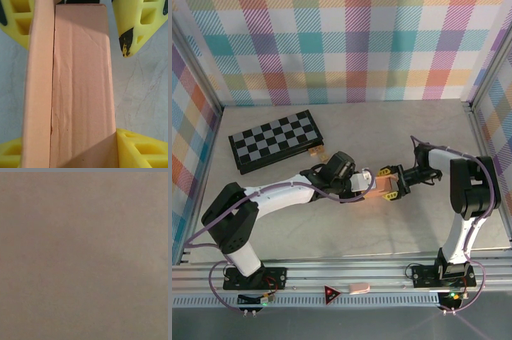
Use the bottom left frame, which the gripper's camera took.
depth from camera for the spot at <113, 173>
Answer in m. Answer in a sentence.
The camera sees the spot at <113, 173> at a depth of 0.053 m.
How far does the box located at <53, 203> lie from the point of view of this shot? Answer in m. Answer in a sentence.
In camera coordinates, the box located at <53, 203> has a depth of 0.053 m.
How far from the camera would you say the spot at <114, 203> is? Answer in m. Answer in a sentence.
Along the camera's viewing axis, the spot at <114, 203> is 0.055 m out.
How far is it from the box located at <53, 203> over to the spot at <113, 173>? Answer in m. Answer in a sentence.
The real-world distance between the box located at <53, 203> and the spot at <113, 173> is approximately 0.011 m.
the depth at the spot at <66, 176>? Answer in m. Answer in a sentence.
In camera coordinates, the spot at <66, 176> has a depth of 0.052 m.
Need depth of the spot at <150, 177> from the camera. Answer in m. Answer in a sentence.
Measured from the camera, the spot at <150, 177> is 0.055 m away.
